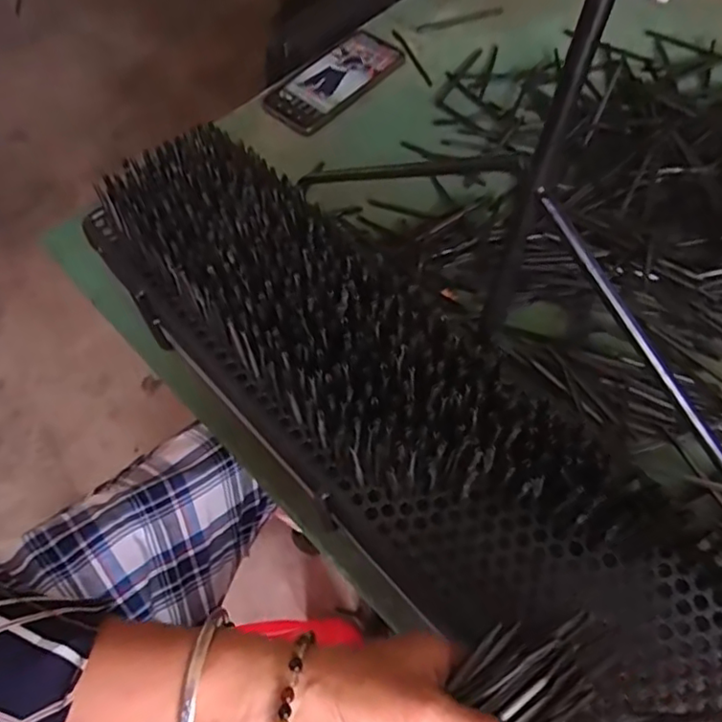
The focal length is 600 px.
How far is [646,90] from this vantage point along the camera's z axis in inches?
24.63

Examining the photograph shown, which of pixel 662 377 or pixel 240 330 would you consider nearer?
pixel 662 377

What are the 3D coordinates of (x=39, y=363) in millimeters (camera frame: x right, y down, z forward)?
(-700, 5, 1304)

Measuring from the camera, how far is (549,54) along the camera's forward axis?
2.232ft

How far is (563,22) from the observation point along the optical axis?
2.331 feet

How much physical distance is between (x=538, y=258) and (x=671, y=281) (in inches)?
4.35

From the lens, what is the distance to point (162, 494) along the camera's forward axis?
508 millimetres

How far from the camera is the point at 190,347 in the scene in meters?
0.446

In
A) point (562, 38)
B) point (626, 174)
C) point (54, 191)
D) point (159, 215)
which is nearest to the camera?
point (159, 215)

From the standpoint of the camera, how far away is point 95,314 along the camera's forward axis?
129.1cm

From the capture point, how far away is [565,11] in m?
0.718

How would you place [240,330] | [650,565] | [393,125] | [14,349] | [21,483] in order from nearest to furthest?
[650,565] < [240,330] < [393,125] < [21,483] < [14,349]

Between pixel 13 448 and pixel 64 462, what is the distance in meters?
0.103

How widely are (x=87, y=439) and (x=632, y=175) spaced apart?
1.047 metres

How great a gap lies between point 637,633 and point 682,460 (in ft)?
0.558

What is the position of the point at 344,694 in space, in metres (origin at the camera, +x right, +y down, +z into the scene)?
(-0.007, 0.140, 0.251)

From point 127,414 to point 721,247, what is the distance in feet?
3.374

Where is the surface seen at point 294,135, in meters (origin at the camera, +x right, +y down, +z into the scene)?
(-0.072, -0.243, 0.643)

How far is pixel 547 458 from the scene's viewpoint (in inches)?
12.97

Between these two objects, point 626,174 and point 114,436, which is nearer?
point 626,174

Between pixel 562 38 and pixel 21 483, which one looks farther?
pixel 21 483

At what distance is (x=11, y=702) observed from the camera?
261 millimetres

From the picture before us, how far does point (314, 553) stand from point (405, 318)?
0.764 metres
